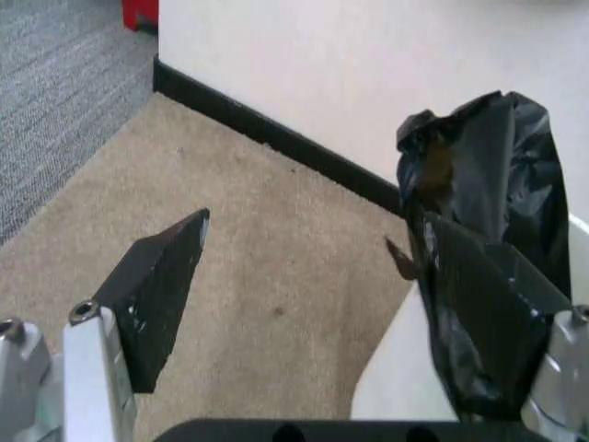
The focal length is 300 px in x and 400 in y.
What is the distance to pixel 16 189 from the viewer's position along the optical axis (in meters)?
0.438

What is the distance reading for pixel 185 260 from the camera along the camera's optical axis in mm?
108

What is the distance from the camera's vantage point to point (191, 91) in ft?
2.127

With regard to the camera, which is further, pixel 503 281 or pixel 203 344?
pixel 203 344

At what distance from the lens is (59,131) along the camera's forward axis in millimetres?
522

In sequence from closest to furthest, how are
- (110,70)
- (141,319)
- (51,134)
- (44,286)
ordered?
(141,319)
(44,286)
(51,134)
(110,70)

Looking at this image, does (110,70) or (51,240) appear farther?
(110,70)

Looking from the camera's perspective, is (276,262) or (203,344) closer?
(203,344)

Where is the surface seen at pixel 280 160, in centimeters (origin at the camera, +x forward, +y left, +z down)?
(66.4, 2.8, -10.4)

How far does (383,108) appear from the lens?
58.7cm

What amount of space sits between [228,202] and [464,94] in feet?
1.491

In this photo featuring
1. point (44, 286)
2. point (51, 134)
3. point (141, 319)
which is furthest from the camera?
point (51, 134)

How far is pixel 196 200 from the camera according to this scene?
0.532 m

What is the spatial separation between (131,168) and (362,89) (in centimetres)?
44.0

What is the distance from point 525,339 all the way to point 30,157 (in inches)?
24.95

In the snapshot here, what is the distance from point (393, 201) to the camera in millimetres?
676

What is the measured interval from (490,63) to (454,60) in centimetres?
5.8

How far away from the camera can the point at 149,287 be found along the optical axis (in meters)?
0.086

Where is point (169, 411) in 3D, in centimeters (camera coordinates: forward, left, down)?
(34.7, 14.4, 16.4)

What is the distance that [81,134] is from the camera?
0.533 metres

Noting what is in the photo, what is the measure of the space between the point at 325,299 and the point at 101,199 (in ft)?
1.254

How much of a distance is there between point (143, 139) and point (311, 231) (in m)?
0.351

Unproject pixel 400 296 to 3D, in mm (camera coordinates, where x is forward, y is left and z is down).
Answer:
(570, -206, 104)
